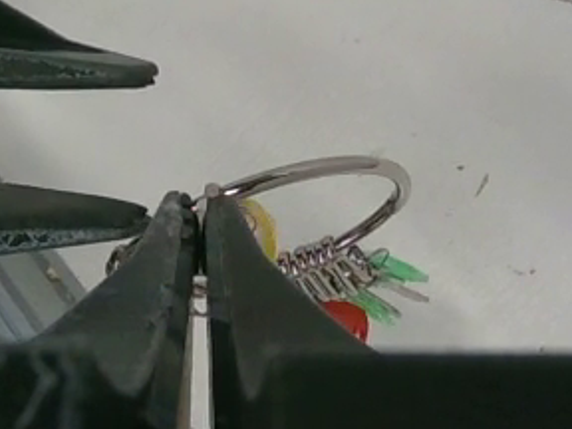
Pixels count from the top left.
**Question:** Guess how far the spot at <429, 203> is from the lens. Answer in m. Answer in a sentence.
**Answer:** The distance between the lens and the spot at <429, 203> is 0.486 m.

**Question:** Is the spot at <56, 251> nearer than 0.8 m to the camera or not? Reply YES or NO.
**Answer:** YES

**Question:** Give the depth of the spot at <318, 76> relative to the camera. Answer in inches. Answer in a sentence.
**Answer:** The distance between the lens and the spot at <318, 76> is 20.5 in.

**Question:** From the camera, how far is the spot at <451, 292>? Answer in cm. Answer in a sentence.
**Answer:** The distance between the lens and the spot at <451, 292> is 47.3 cm.

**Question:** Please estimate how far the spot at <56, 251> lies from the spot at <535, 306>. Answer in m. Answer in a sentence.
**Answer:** The estimated distance from the spot at <535, 306> to the spot at <56, 251> is 0.319 m.

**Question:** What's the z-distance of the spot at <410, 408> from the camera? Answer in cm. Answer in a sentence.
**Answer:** From the viewpoint of this photo, the spot at <410, 408> is 3.5 cm away.

